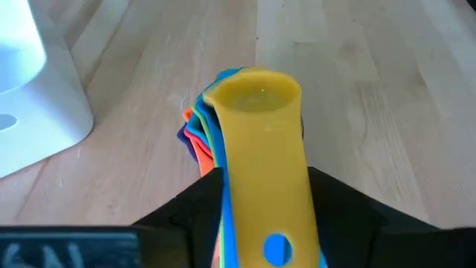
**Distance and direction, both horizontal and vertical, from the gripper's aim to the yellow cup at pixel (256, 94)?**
Shift 0.002 m left and 0.033 m up.

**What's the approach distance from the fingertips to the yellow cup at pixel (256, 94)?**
Still 0.020 m.

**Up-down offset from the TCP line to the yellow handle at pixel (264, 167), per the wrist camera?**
I'd say 0.011 m up.

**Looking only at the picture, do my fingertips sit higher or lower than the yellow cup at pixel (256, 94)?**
The fingertips are lower in the picture.

